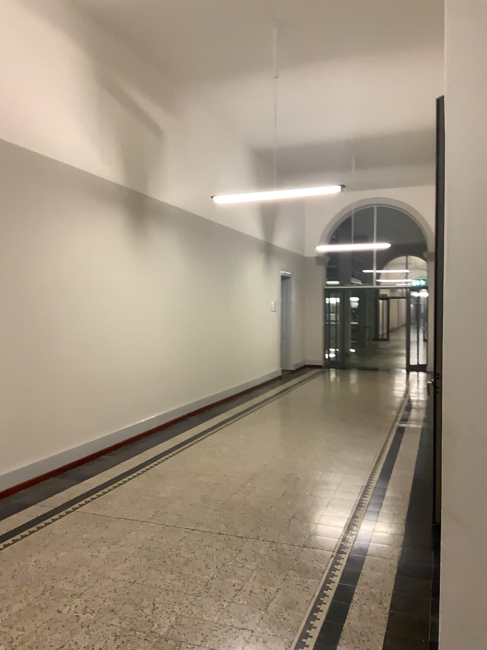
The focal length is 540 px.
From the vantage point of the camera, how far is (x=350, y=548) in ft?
11.5

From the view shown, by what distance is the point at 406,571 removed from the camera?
3172mm

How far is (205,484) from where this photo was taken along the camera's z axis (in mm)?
4734

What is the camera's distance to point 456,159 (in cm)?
127

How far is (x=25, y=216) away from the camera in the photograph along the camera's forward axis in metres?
4.86

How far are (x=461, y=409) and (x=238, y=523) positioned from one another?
2949mm

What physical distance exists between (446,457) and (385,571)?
2.23 metres

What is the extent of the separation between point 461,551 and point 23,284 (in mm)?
4337

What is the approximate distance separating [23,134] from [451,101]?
4549 mm

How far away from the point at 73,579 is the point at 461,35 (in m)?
3.20

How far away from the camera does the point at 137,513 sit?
13.4 feet

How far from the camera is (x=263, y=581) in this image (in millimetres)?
3080

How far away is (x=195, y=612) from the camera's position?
278 centimetres

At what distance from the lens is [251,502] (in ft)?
14.1

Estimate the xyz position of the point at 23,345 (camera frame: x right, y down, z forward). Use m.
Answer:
(-1.94, 0.24, 4.77)

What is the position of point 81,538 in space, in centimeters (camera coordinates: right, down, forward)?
(-108, 148, 364)

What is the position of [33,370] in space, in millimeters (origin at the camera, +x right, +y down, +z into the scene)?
(-1880, 474, 4859)

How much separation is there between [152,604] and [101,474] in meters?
2.30
